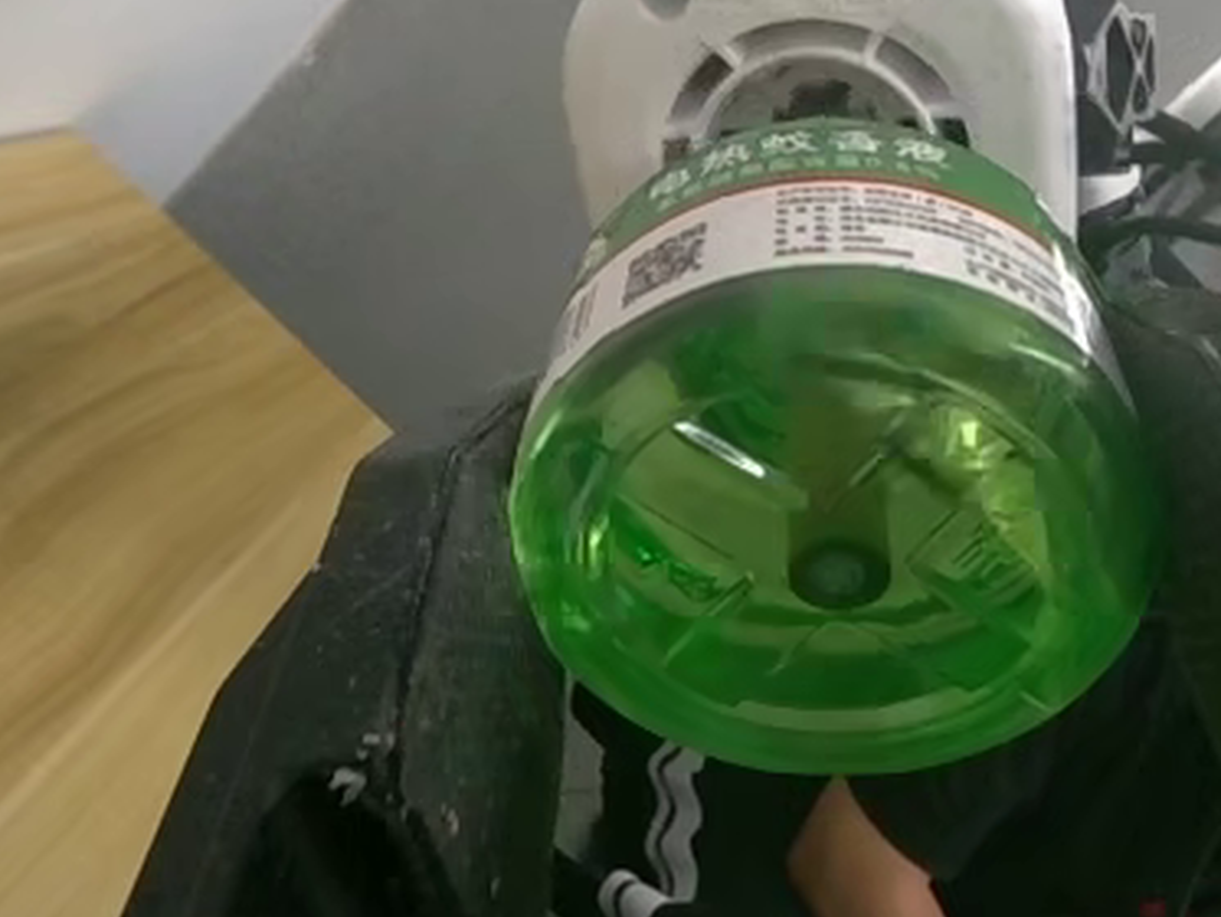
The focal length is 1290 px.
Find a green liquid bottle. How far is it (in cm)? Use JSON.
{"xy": [833, 499], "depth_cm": 8.6}
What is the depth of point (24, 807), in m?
0.32
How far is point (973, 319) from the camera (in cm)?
8.0
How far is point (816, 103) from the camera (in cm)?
12.7
